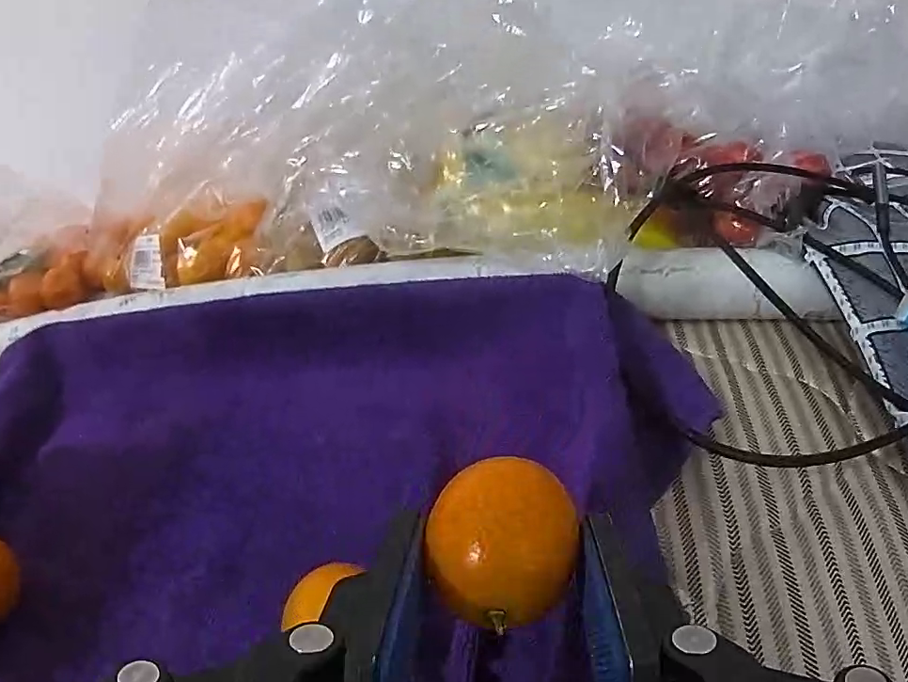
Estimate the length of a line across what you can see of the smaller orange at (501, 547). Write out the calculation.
Actual size: about 3.5 cm
Opposite edges: (501, 457), (501, 631)
Size in pixels = 631 - 457 = 174 px
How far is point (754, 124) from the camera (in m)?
0.26
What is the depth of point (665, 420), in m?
0.20
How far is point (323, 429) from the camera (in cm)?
22.6
